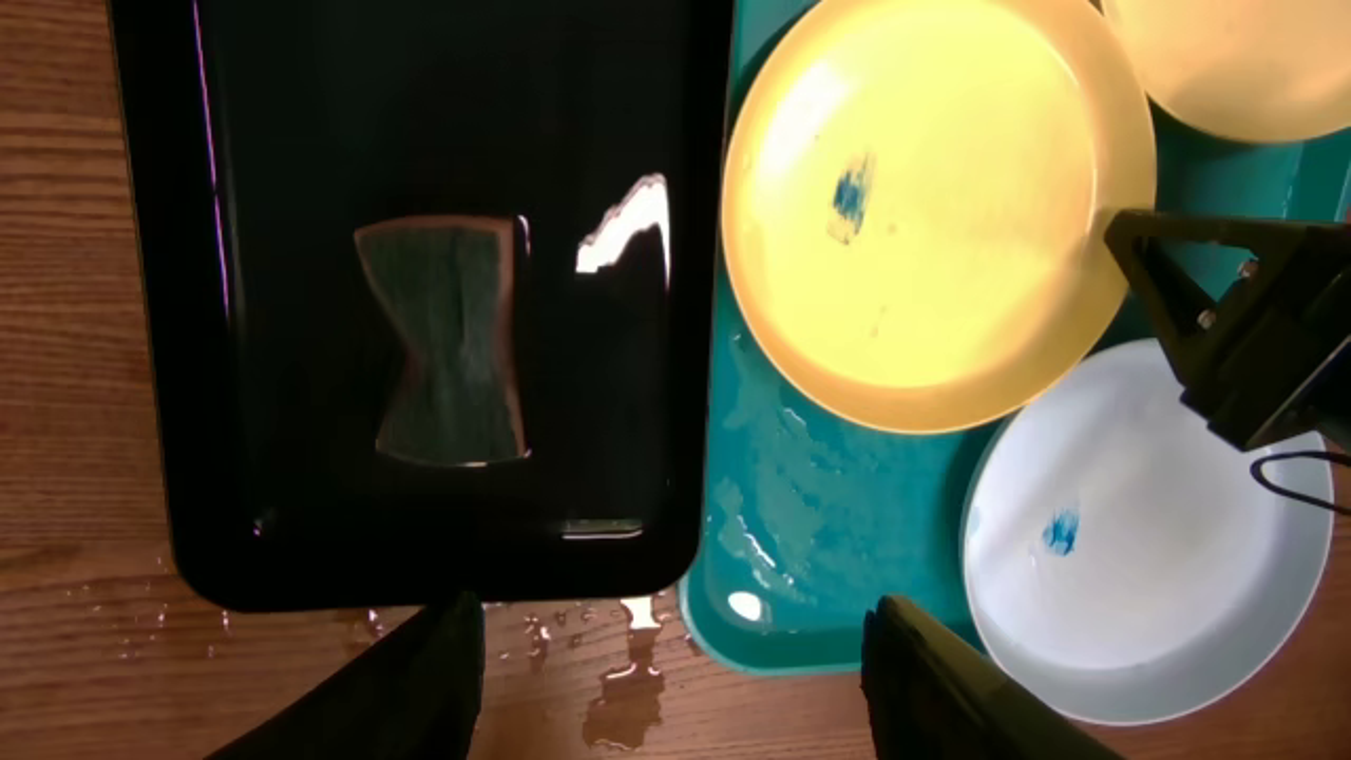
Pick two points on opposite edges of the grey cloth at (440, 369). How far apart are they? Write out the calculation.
Real size ≈ 9.2 cm
Opposite edges: (434, 216), (445, 467)
Size in the image = √((445 - 434)² + (467 - 216)²) = 251 px
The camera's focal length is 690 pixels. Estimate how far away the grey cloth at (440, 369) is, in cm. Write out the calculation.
Depth = focal length × real size / size in the image = 690 × 9.2 / 251 = 25.3 cm
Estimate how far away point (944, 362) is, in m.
0.306
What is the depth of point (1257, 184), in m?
0.316
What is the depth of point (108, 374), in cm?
25.5
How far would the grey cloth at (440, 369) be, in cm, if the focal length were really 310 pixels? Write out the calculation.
Depth = focal length × real size / size in the image = 310 × 9.2 / 251 = 11.4 cm
